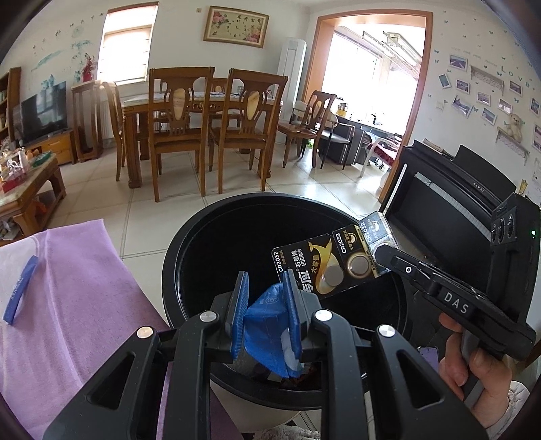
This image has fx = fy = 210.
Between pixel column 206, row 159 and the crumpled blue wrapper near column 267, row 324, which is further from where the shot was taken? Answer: Pixel column 206, row 159.
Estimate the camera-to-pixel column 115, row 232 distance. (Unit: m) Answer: Approx. 1.18 m.
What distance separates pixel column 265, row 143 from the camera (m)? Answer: Approx. 1.67 m.
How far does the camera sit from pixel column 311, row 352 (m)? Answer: Approx. 0.07 m.
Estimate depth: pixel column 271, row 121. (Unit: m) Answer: Approx. 1.55 m.
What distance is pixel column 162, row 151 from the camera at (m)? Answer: Approx. 1.34 m.
